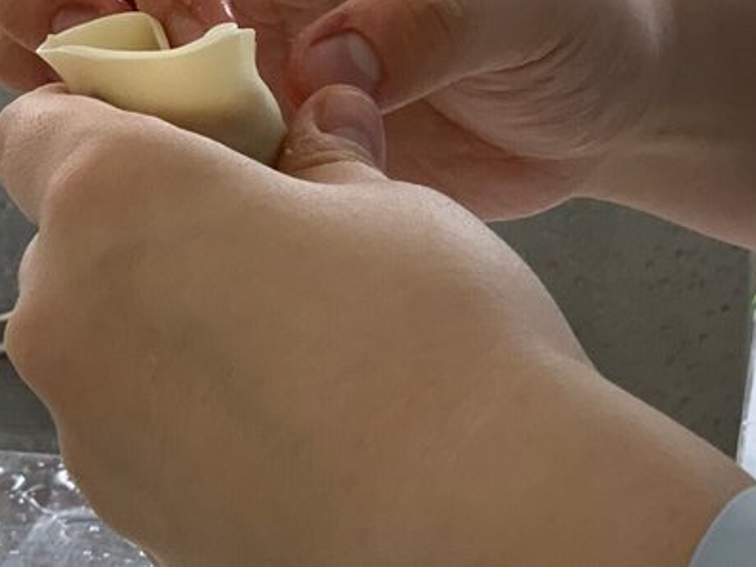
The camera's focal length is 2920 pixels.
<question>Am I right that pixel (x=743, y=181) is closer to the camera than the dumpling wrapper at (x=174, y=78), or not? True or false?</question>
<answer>False.</answer>
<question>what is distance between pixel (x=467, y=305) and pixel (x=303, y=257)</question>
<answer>31 millimeters.</answer>
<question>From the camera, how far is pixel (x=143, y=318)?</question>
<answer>513 millimeters.</answer>
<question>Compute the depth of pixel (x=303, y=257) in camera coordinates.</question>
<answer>509 millimeters.</answer>
